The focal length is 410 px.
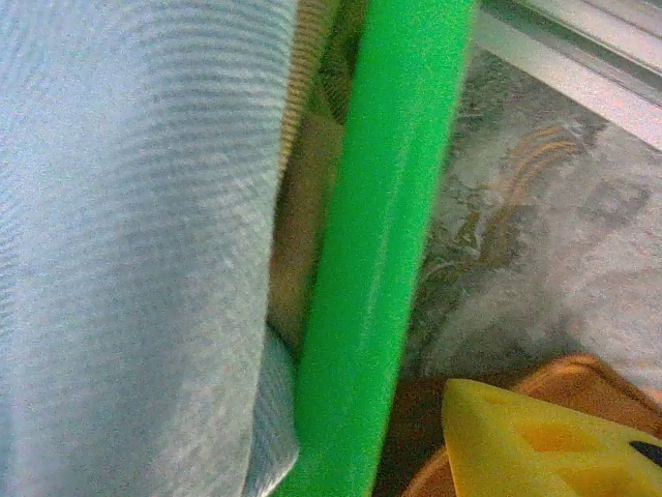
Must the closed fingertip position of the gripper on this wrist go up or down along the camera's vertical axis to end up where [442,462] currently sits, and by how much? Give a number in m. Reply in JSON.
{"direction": "down", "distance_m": 0.041}

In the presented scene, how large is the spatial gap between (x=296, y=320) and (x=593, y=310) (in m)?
0.113

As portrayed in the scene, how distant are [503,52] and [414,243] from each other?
4.60 inches

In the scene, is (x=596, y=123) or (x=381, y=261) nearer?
(x=381, y=261)

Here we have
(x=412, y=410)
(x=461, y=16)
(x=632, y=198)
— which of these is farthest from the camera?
(x=412, y=410)

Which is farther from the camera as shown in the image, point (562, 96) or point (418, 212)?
point (562, 96)

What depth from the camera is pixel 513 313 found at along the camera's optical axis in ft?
0.472

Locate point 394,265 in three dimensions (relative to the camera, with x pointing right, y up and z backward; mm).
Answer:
(10, -3, -62)

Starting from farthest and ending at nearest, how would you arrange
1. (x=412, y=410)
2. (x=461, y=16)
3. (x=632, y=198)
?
1. (x=412, y=410)
2. (x=632, y=198)
3. (x=461, y=16)

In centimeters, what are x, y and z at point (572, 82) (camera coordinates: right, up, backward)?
(8.1, 5.6, -13.5)

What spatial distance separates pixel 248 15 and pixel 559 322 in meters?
0.136

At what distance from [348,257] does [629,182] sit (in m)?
0.117

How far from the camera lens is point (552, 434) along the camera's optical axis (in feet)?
0.234

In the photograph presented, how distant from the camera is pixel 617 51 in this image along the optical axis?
13.1 cm

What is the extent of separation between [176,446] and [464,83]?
0.146m

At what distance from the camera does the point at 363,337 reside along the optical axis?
0.208ft

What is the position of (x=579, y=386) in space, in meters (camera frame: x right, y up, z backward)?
(0.082, -0.046, -0.133)

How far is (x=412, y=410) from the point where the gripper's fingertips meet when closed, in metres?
0.073

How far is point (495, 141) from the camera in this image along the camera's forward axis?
14.4 centimetres

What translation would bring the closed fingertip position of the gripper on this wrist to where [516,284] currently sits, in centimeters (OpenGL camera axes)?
(6.4, 2.3, -5.0)

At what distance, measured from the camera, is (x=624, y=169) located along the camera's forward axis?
0.130m

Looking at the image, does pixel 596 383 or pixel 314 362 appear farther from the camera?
pixel 596 383

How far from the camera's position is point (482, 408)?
7.5 cm

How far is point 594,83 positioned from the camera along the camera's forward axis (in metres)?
0.133

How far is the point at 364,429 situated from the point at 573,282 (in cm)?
10.6

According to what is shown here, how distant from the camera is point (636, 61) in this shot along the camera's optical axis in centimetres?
12.9

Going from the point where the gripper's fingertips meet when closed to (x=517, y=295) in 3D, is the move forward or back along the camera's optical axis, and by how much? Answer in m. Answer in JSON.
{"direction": "forward", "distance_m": 0.050}
